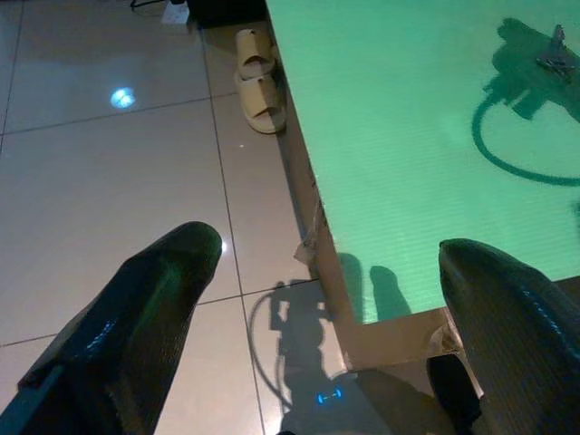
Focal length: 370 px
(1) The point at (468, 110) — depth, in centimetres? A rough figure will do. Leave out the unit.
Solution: 25
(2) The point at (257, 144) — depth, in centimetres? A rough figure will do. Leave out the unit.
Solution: 91
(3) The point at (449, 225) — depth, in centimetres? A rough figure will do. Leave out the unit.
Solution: 21
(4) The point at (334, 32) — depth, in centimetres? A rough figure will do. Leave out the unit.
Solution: 28
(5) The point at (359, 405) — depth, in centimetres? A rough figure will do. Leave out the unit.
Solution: 69
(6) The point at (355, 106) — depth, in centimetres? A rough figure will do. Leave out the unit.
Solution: 25
